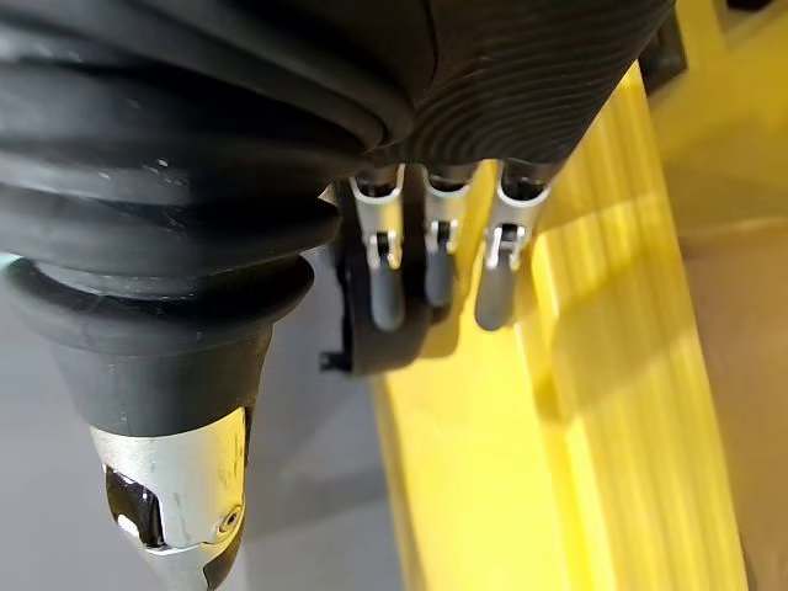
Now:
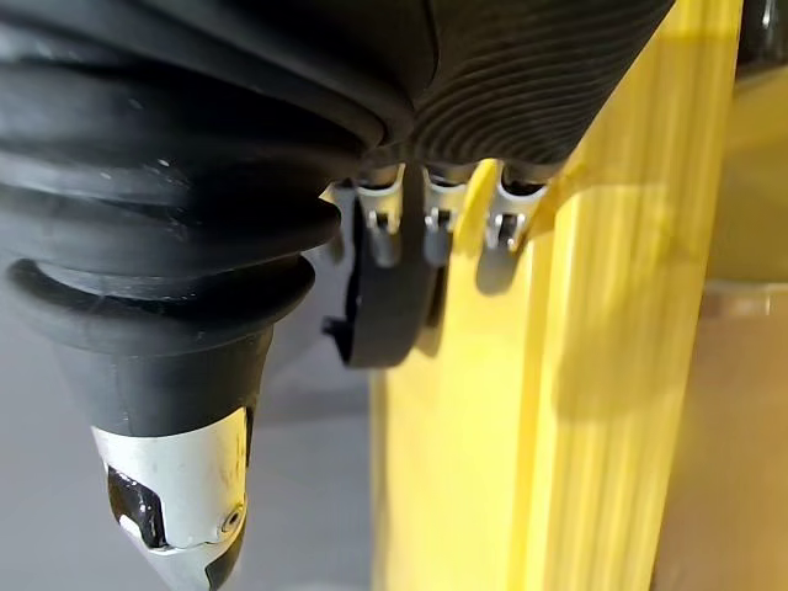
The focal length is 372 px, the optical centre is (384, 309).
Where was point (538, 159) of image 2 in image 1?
on the gripper
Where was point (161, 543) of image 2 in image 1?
on the gripper
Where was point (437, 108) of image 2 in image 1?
on the gripper
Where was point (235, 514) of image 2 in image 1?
on the gripper
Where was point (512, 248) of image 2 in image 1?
moved
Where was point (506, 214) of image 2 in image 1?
on the gripper
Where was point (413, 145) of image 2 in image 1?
on the gripper
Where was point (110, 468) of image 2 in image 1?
on the gripper
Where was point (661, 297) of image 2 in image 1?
hidden
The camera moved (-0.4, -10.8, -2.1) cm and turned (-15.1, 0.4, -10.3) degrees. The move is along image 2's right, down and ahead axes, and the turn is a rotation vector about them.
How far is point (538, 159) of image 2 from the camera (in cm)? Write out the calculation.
Match in image 1: it moves with the camera, so can't triangulate
Depth by eye ≈ 8.7 cm
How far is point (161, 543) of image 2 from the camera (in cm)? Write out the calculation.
Match in image 1: it moves with the camera, so can't triangulate
Depth by eye ≈ 7.9 cm
